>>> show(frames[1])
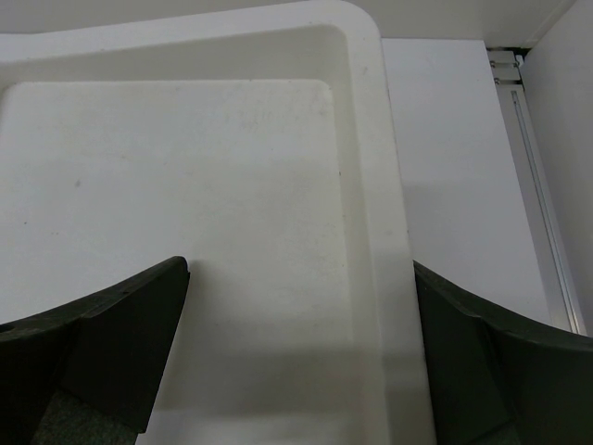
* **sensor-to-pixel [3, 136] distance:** 167 millimetres
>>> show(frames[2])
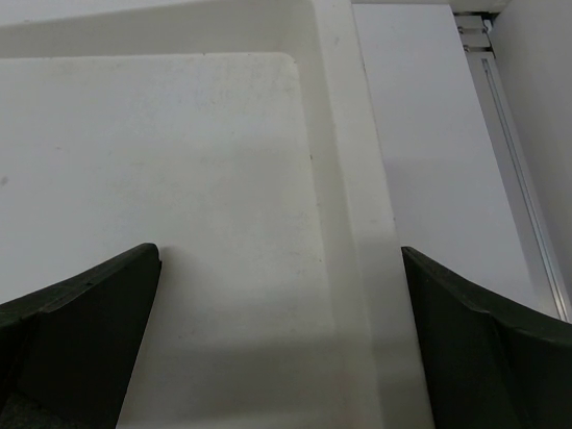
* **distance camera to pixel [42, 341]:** 82 millimetres
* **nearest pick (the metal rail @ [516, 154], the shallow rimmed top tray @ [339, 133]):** the shallow rimmed top tray
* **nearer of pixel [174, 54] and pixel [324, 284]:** pixel [324, 284]
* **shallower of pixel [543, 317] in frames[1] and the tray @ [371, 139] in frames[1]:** the tray @ [371, 139] in frames[1]
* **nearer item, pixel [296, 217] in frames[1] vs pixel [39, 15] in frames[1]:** pixel [296, 217] in frames[1]
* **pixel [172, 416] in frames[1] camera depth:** 137 millimetres
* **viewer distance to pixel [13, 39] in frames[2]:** 155 millimetres
